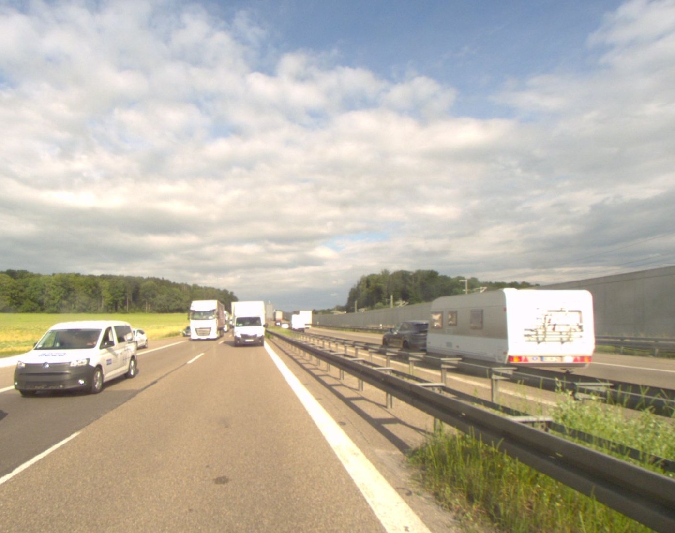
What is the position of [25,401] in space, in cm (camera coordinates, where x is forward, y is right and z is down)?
(844, -707, 296)

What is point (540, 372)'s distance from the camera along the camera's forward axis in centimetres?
1072

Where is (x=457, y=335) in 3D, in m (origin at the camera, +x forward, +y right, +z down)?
(15.83, 3.81, 2.40)

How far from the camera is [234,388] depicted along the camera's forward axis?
10656mm

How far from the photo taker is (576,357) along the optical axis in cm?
975

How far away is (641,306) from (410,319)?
58526 millimetres

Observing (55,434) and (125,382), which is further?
(125,382)

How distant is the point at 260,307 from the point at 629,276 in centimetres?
2441

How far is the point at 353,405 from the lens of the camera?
335 inches

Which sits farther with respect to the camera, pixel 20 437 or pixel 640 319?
pixel 640 319

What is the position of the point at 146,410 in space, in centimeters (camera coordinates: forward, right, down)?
(784, -380, 281)

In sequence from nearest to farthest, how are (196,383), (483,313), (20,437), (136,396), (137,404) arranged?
1. (20,437)
2. (137,404)
3. (136,396)
4. (196,383)
5. (483,313)

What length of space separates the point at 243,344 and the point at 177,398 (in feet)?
62.9

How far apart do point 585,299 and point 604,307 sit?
34 centimetres

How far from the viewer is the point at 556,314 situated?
10350 mm

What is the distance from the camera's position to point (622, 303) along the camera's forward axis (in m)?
9.54

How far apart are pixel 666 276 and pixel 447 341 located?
2189cm

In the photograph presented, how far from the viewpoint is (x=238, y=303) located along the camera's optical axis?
3038 cm

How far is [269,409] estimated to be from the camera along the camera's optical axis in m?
8.05

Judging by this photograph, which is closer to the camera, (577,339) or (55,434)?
(55,434)

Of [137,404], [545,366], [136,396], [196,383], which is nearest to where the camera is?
[137,404]

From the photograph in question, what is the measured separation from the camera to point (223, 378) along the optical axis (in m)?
12.6

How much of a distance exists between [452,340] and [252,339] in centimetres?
1560
